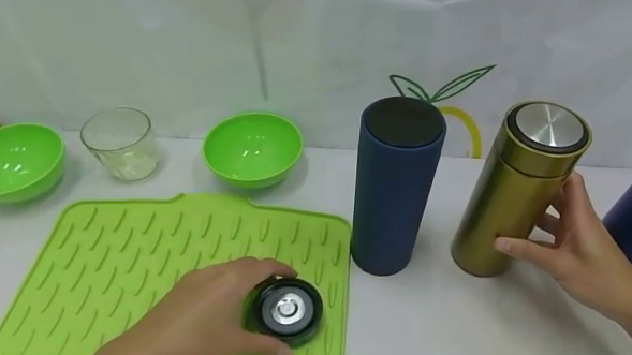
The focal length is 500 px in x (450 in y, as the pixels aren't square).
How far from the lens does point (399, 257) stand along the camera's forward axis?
19.74 inches

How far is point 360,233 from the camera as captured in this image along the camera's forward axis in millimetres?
486

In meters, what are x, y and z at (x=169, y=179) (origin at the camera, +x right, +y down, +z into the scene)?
(-0.172, 0.002, 0.607)

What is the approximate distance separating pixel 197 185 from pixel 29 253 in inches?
7.24

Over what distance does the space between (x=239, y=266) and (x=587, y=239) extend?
29.2cm

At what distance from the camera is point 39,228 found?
0.568 metres

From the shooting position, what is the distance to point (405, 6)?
17.45 inches

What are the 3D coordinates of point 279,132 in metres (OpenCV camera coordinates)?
(-0.042, -0.059, 0.588)

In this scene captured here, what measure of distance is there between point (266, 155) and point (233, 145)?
4.0 cm

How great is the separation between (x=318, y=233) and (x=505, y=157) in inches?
9.50

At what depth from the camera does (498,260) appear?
493mm

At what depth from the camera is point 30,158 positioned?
58.6 cm

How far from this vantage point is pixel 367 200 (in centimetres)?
44.4

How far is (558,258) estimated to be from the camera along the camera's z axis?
413mm

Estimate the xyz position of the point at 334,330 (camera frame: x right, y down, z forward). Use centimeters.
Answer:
(1.9, 16.0, 48.3)

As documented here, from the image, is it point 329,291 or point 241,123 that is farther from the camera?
point 241,123

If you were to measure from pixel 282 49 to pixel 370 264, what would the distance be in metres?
0.262

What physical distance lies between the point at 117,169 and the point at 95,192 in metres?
0.038

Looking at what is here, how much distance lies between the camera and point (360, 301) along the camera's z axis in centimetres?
50.0
